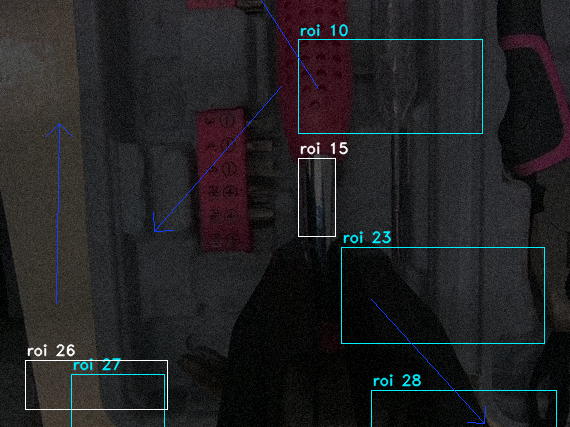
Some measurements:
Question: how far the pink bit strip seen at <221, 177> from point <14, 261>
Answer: 9.3 cm

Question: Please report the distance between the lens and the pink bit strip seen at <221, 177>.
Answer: 11.9 cm

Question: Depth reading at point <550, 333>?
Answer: 12.3 cm

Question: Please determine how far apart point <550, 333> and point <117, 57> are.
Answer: 17.9 cm

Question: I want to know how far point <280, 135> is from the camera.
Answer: 12.3 cm

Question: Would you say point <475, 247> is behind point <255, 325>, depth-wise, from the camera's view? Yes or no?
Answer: yes

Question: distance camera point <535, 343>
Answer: 12.4 cm

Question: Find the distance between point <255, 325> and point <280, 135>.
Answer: 7.4 cm

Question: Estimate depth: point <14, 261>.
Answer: 13.8 cm

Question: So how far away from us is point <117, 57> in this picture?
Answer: 11.9 cm

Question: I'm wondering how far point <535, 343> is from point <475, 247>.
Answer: 4.2 cm

